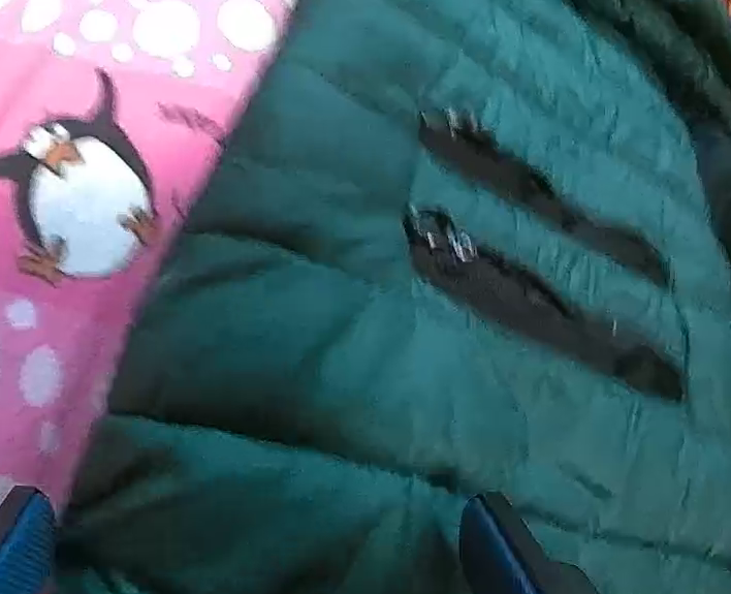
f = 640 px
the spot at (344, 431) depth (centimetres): 12
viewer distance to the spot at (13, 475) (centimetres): 11
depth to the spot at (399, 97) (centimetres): 17
